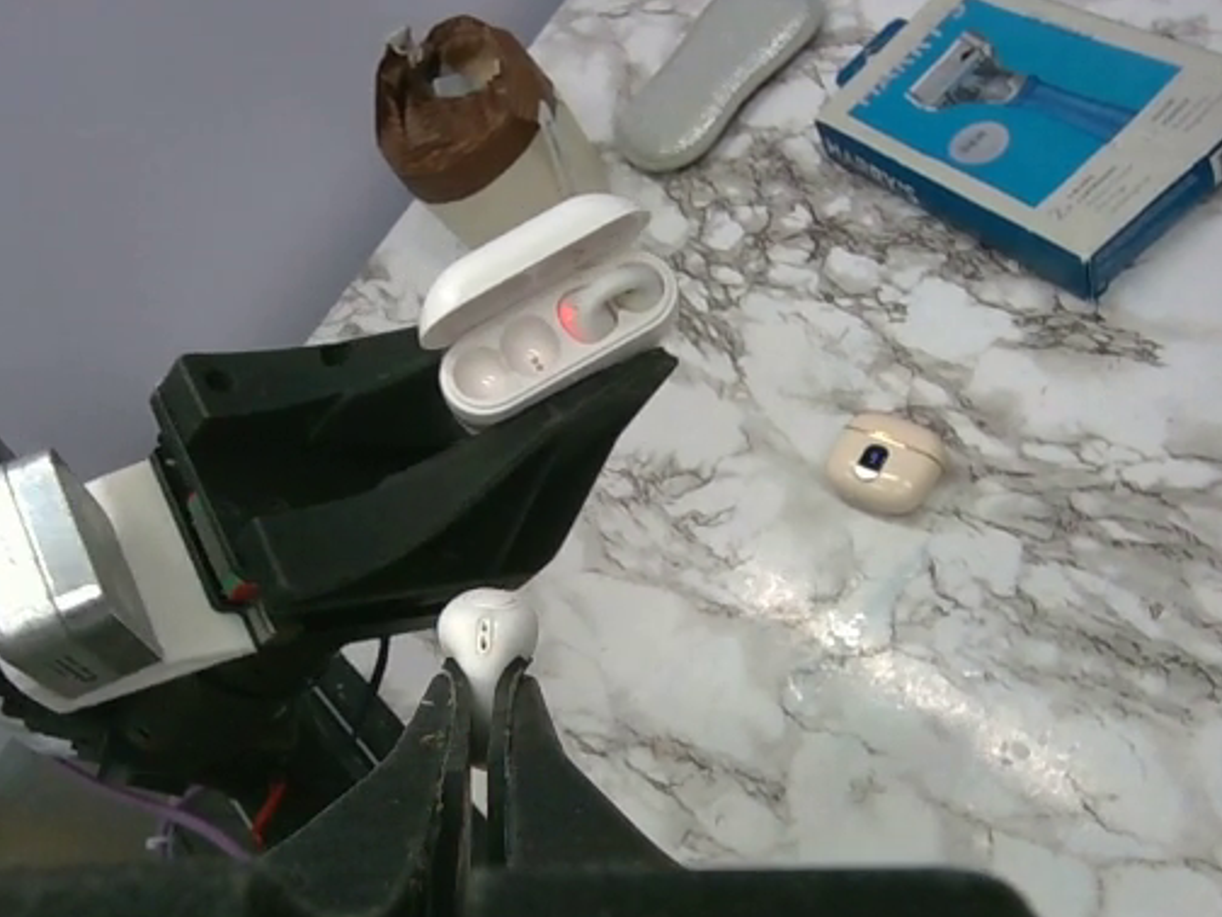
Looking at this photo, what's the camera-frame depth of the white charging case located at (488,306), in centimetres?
approx. 24.1 cm
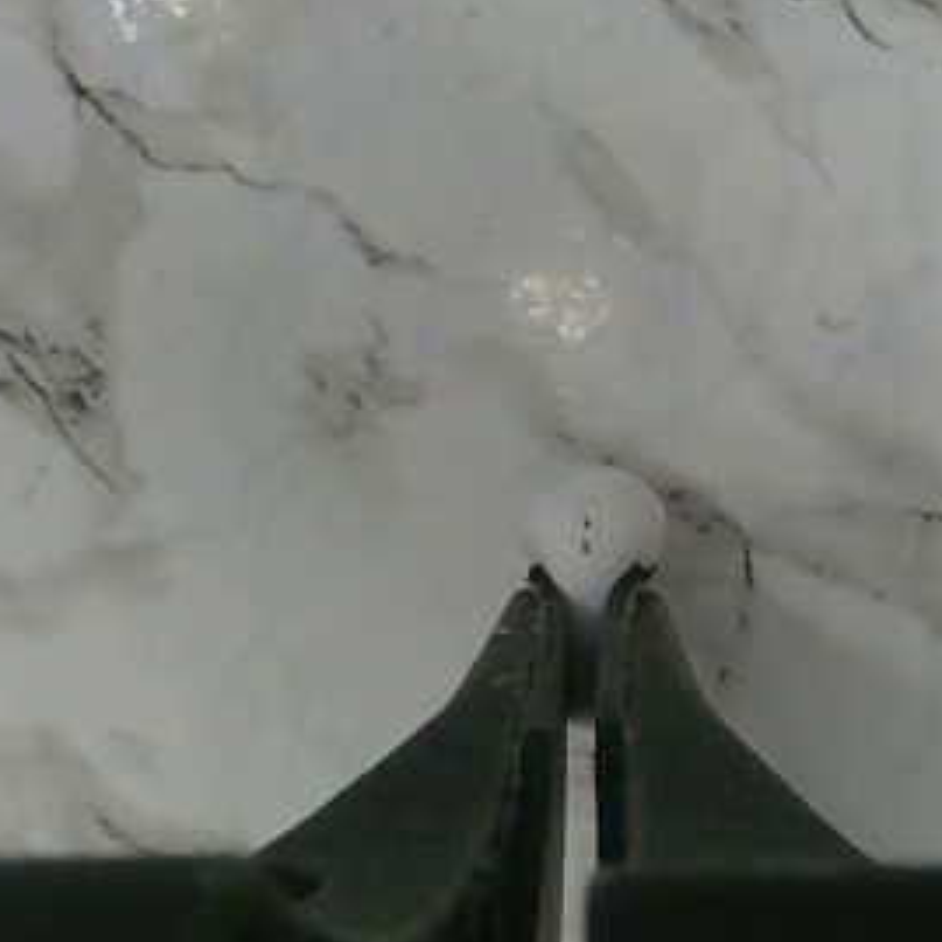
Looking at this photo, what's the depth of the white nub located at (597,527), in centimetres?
approx. 16.6 cm
